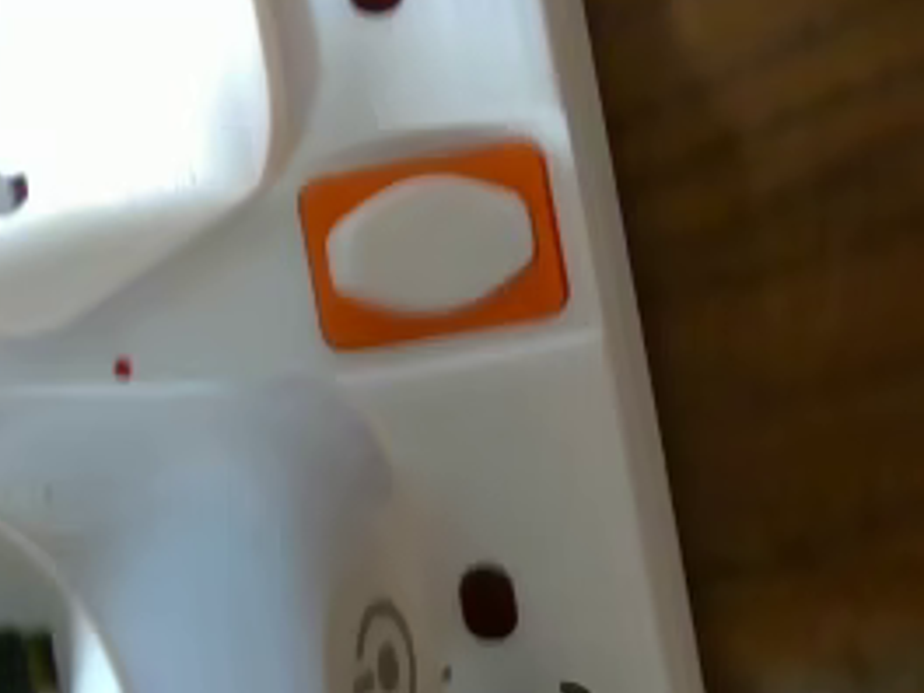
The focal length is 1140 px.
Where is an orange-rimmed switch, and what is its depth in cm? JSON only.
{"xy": [428, 229], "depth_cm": 9.9}
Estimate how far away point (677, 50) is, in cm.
11.3
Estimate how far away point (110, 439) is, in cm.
7.6
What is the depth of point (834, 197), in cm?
10.9
